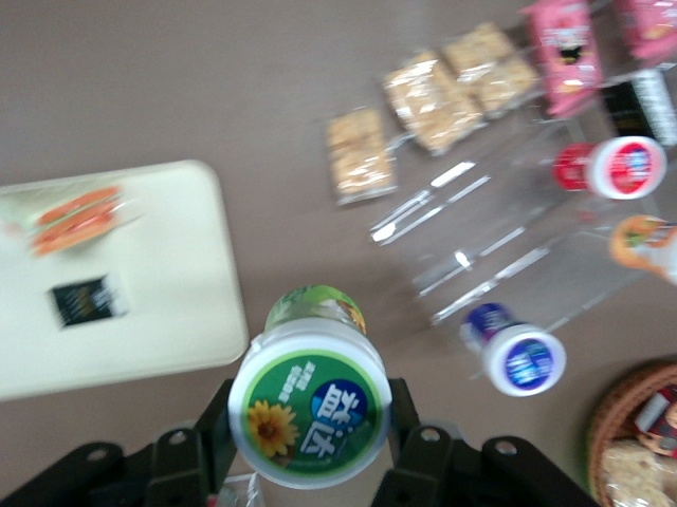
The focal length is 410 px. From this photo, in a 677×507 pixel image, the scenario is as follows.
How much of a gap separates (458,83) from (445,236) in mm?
184

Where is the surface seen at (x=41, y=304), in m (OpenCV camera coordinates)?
(-0.393, 0.066, 0.527)

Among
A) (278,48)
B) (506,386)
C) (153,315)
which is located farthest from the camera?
(153,315)

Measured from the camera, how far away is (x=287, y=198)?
1.691 ft

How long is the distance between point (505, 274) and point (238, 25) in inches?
17.95

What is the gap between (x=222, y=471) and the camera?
0.121 metres

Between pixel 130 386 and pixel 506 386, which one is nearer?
pixel 506 386

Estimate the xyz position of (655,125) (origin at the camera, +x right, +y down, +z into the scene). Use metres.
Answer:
(0.291, -0.120, 0.376)

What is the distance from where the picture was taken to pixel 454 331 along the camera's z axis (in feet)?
1.828

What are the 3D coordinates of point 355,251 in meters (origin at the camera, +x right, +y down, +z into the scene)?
(0.017, -0.003, 0.531)

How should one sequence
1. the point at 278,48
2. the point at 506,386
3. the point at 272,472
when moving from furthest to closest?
the point at 278,48 > the point at 506,386 > the point at 272,472

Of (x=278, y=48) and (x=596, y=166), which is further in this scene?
(x=278, y=48)

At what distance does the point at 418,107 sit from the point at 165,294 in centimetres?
39.4

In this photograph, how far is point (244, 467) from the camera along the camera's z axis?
0.581 metres

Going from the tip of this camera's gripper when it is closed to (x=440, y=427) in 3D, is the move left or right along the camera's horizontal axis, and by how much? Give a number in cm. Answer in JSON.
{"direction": "right", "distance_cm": 3.5}

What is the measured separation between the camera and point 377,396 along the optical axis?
133mm

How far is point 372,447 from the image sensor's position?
5.32 inches

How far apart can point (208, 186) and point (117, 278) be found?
0.560 ft

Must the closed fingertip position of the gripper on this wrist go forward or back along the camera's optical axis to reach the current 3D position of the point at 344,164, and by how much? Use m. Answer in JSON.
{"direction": "forward", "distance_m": 0.308}

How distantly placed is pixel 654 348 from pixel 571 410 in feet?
0.477

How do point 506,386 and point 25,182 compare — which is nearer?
point 506,386

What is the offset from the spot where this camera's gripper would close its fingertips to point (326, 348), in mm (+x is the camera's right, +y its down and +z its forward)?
(4, -23, -25)

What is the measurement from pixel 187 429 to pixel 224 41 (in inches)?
19.12

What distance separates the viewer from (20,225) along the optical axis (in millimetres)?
416

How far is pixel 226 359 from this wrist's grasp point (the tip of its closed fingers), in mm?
430

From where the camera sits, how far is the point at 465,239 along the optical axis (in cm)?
53.3

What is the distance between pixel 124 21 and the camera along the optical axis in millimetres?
471
